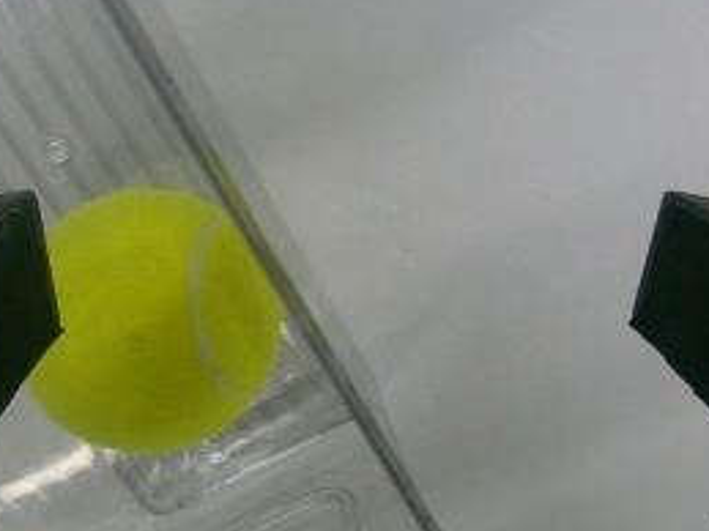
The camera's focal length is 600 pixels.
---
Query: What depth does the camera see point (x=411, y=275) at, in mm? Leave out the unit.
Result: 199
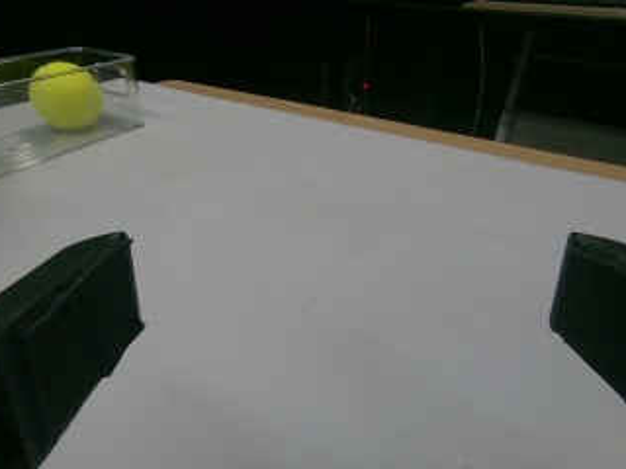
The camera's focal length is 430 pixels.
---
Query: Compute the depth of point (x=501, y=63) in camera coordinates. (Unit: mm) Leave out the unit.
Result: 1418
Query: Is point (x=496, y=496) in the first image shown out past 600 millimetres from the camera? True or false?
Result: False.
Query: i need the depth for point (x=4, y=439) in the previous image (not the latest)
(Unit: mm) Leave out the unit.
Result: 195
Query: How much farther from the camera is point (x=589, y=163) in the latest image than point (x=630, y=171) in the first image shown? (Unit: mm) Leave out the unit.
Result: 241
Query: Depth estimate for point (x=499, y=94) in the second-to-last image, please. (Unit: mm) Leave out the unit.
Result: 185
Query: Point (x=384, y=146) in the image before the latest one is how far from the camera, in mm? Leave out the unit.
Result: 185
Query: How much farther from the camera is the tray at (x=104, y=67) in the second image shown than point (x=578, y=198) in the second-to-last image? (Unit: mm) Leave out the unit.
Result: 209
